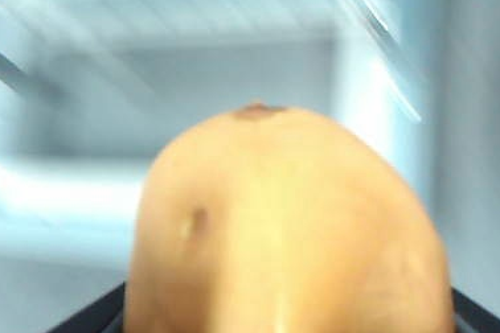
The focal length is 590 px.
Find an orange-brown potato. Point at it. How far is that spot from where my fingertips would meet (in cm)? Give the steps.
Where the fingertips would meet: pixel (291, 289), depth: about 13.4 cm
Orange-brown potato: pixel (289, 301), depth: about 8.1 cm
Ahead = object depth - fingertip depth = 8.1 - 13.4 = -5.3 cm
Right of the fingertips: about 0.0 cm
Down from the fingertips: about -0.9 cm
Straight-line distance = sqrt(ahead^2 + right^2 + down^2) = sqrt((-5.3)^2 + 0.0^2 + (-0.9)^2) = 5.4 cm
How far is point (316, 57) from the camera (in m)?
0.350
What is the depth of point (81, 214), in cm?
39.0
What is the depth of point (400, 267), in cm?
9.0
